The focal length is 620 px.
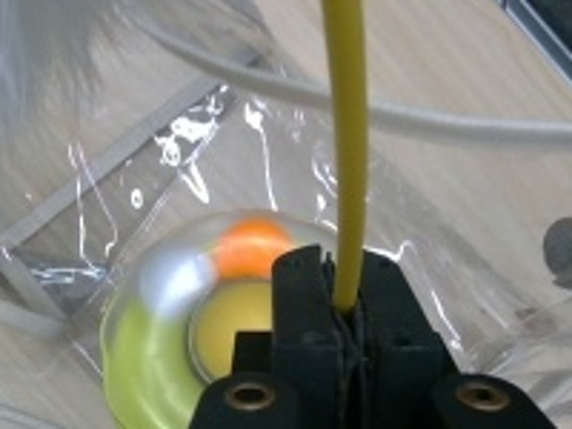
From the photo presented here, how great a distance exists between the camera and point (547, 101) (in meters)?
0.419

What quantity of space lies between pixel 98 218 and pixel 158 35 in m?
0.113

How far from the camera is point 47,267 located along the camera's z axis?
32.0cm

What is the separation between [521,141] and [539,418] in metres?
0.124

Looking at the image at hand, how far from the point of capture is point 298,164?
0.370 m

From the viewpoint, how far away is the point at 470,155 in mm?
395

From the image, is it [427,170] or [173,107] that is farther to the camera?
[427,170]

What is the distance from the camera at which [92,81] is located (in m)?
0.355

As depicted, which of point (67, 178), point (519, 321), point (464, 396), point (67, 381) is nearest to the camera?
point (464, 396)

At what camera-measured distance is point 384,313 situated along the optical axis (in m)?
0.088

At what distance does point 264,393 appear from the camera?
0.242 ft

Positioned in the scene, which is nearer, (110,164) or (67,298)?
(67,298)

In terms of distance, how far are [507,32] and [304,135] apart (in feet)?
0.542

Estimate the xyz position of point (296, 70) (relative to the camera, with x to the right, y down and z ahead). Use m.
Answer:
(0.006, -0.087, 0.386)

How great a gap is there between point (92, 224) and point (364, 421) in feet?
0.909

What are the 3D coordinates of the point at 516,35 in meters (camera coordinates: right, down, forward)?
(0.155, -0.120, 0.429)

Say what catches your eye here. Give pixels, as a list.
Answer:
- yellow-green ring toy [150,356]
- orange ball [247,247]
- thin yellow wand [338,104]

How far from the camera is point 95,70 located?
0.356 metres
